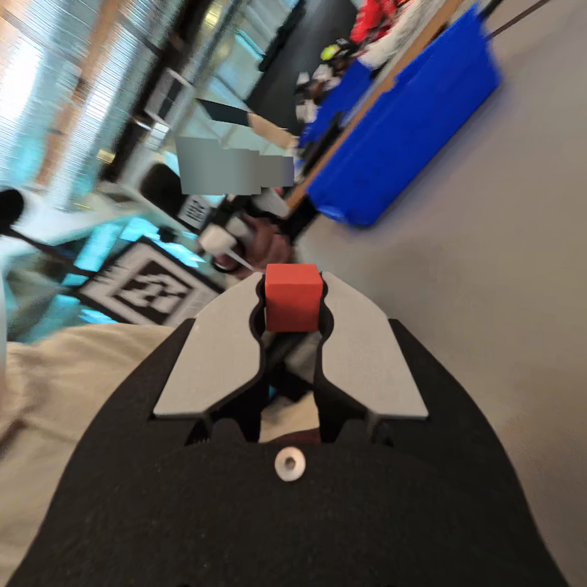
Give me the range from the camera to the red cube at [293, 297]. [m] 0.11 m
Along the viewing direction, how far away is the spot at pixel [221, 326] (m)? 0.09 m
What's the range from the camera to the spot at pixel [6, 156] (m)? 2.18 m
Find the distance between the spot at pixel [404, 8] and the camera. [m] 0.89 m
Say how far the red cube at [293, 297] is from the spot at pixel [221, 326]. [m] 0.04 m
